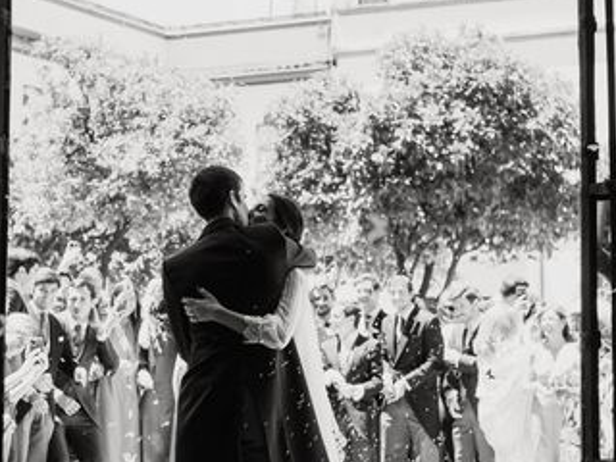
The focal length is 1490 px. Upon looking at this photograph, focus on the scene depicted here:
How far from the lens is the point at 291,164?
3039 centimetres

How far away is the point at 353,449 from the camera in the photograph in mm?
13007

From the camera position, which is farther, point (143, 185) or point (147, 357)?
point (143, 185)

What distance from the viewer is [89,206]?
1284 inches

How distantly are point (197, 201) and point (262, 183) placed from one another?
1114 inches

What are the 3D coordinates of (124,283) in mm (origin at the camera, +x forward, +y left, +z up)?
(13389, 1660, -478)

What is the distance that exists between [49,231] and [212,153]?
13.4ft

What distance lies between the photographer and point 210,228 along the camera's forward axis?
21.7ft

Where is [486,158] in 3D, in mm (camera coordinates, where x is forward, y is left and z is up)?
(28641, -3418, 1388)

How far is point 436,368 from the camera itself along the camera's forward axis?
12.6m

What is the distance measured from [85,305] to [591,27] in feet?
22.6

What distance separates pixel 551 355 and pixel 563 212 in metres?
17.6

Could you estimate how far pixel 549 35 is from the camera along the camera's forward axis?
119ft

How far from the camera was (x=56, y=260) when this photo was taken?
35.5 metres

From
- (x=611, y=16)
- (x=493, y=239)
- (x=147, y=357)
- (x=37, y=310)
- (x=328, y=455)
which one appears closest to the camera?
(x=611, y=16)

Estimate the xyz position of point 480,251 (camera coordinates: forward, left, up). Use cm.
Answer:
(3021, -348, -41)

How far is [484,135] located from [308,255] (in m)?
22.1

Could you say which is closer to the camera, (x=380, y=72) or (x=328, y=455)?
(x=328, y=455)

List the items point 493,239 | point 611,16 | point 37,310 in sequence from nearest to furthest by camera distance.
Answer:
point 611,16
point 37,310
point 493,239

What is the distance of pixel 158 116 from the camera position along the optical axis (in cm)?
3325

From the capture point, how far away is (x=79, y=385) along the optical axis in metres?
11.1

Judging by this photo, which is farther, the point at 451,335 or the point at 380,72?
the point at 380,72

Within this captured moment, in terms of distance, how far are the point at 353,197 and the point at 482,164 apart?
2.58m
